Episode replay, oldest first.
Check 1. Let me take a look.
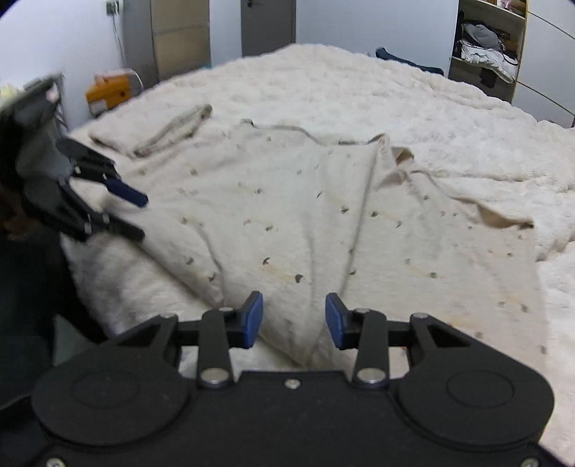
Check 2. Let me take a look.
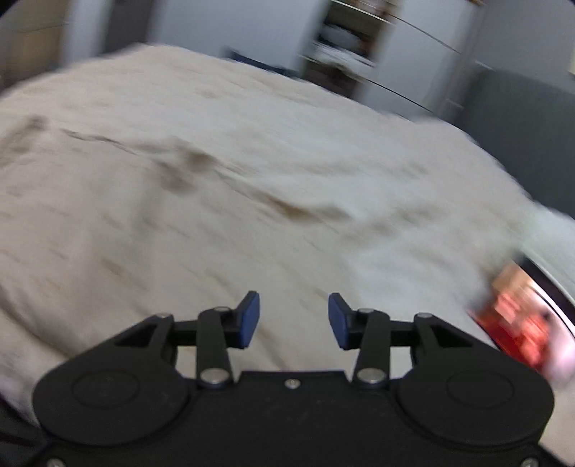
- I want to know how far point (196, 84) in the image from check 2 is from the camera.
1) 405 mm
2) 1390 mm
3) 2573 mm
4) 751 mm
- 4
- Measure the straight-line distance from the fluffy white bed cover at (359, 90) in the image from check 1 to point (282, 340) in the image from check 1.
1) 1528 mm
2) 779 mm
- 2
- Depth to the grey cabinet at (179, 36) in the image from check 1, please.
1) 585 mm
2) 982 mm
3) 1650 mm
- 2
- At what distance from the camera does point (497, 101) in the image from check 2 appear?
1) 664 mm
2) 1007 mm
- 2
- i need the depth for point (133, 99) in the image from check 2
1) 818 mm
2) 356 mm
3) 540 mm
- 3
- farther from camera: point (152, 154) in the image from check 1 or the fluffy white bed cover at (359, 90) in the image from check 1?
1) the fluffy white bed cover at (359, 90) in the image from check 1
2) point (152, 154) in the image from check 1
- 1
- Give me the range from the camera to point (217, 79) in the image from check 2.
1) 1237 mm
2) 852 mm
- 2
